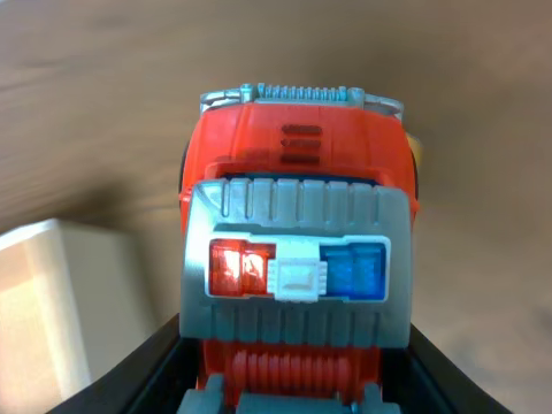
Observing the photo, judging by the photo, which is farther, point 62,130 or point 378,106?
point 62,130

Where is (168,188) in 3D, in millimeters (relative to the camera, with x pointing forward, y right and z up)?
(380, -108, 19)

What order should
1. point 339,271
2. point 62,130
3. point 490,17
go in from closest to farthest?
point 339,271 < point 490,17 < point 62,130

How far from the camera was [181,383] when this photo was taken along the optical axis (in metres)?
0.080

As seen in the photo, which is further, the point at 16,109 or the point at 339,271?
the point at 16,109

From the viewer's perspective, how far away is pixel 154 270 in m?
0.365

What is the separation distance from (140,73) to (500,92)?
0.365 meters

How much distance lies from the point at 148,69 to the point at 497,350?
1.412 feet

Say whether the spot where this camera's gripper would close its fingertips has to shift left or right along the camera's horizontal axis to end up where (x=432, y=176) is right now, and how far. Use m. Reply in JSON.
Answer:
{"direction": "right", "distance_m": 0.136}

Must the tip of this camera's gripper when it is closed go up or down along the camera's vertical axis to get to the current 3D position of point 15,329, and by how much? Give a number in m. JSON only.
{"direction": "down", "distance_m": 0.091}

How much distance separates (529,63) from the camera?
0.325 metres

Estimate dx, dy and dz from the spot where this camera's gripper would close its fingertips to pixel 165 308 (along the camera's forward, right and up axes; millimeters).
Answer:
(259, -107, -61)

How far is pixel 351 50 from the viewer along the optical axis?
0.366m

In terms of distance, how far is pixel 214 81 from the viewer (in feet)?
1.289

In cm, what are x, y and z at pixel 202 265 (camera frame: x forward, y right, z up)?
(7.3, -1.4, -1.1)

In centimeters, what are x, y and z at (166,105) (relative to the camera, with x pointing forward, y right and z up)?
(40.0, -11.7, 10.8)

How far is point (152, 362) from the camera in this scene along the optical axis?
0.237ft

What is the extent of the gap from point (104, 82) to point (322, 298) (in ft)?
1.429

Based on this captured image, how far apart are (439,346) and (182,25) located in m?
0.411

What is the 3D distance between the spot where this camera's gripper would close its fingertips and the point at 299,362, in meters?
0.020

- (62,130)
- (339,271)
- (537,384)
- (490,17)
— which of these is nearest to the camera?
(339,271)

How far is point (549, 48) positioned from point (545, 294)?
0.217m

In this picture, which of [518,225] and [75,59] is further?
[75,59]

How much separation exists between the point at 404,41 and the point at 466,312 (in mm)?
254

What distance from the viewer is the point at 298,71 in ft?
1.226

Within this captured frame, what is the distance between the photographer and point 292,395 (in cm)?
7.7

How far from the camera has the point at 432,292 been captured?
1.005 feet
